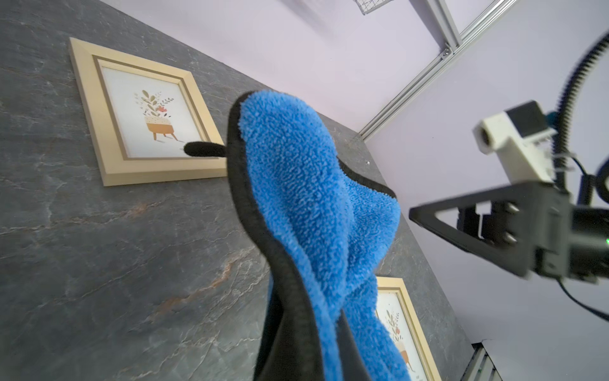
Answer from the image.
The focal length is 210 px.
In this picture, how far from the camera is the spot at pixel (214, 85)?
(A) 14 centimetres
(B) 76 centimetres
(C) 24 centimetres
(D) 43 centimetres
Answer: (D) 43 centimetres
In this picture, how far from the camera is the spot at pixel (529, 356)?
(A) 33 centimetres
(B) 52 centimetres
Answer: (B) 52 centimetres
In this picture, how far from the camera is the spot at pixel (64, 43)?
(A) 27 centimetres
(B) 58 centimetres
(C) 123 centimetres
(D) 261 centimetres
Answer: (A) 27 centimetres
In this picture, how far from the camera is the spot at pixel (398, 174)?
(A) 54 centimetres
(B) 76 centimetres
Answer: (B) 76 centimetres
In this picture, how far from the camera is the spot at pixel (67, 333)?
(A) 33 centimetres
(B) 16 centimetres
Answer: (B) 16 centimetres
